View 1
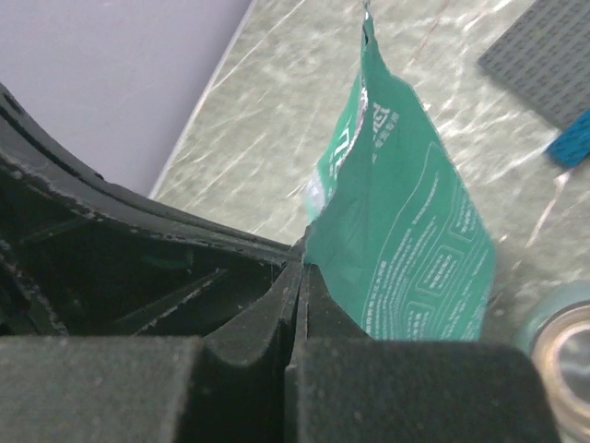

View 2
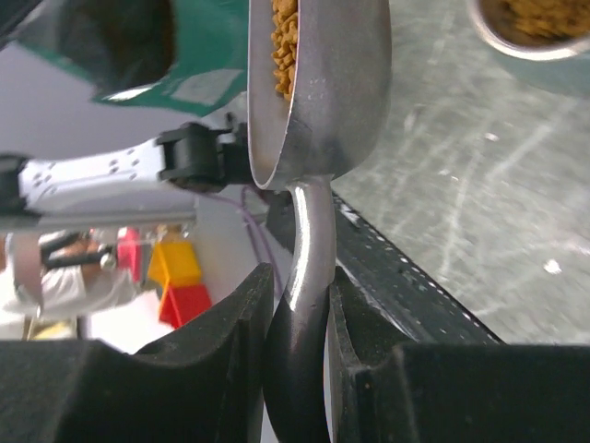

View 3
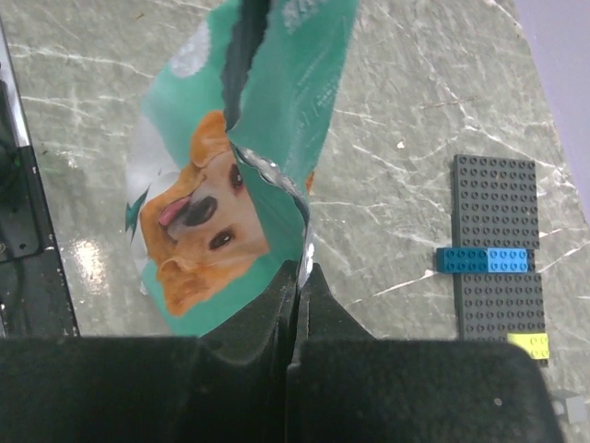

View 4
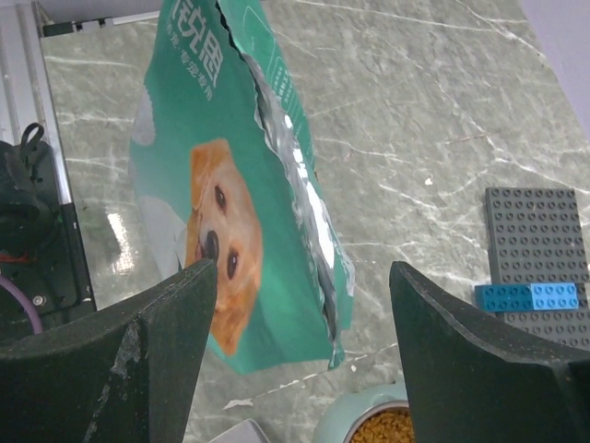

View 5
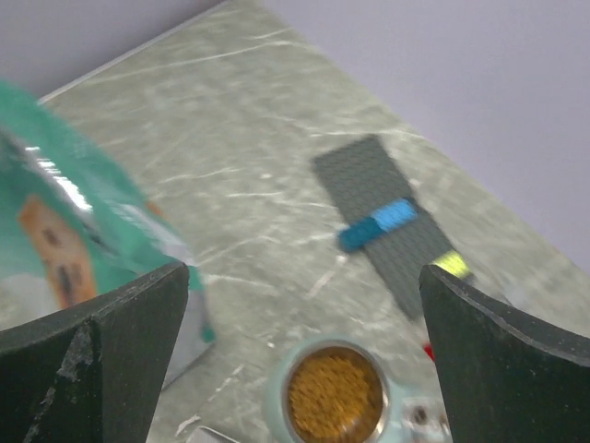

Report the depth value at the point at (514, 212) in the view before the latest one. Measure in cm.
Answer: 50.8 centimetres
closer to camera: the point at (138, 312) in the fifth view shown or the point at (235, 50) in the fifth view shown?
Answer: the point at (138, 312) in the fifth view shown
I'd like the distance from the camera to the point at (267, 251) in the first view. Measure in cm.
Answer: 14.9 centimetres
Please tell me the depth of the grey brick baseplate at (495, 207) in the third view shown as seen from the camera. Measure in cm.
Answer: 53.5 centimetres
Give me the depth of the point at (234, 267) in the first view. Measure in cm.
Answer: 14.2 centimetres
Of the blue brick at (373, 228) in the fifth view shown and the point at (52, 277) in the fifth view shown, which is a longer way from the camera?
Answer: the blue brick at (373, 228) in the fifth view shown
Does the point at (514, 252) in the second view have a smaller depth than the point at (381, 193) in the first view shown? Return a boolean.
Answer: false
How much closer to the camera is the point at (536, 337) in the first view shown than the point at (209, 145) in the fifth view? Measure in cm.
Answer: 27.9 centimetres
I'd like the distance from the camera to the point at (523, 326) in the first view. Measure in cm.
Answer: 39.3 centimetres
